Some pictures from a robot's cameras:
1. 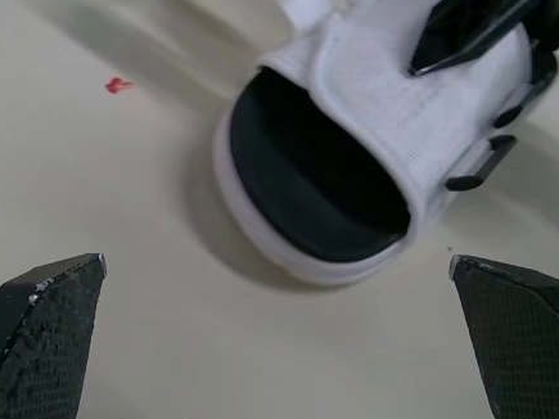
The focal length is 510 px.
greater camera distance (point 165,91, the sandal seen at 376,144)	point 165,91
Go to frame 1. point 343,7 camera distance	0.244 metres
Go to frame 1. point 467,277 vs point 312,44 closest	point 467,277
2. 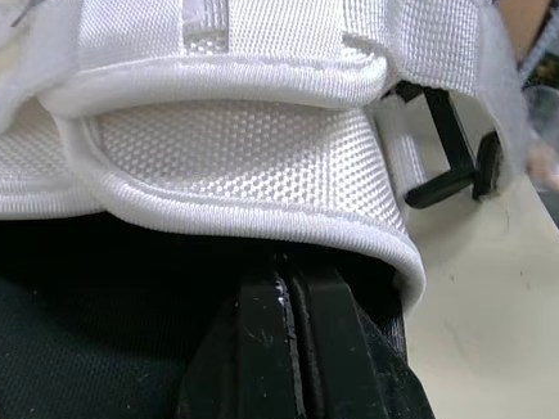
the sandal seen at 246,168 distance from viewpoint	0.084 metres
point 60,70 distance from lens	0.086 metres
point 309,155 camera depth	0.089 metres
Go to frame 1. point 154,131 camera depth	0.221 metres
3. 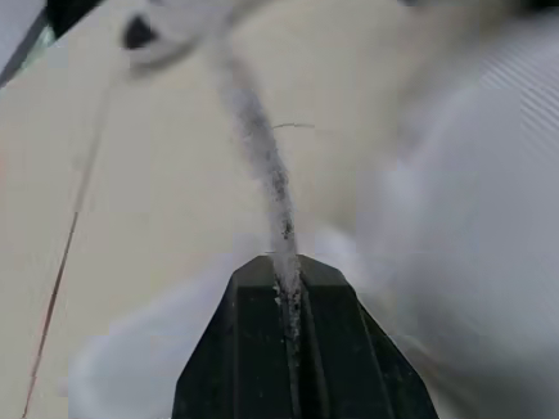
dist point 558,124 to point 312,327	0.058 metres
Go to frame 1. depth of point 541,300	0.076 metres
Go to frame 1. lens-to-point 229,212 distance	0.205 metres
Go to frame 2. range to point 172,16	0.085 metres
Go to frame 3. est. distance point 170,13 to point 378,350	0.344 metres
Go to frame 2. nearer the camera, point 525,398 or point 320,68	point 320,68
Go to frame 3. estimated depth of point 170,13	0.360 metres
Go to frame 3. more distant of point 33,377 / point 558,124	point 33,377
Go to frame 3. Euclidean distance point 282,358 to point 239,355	0.005 metres
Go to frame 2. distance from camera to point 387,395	0.062 metres
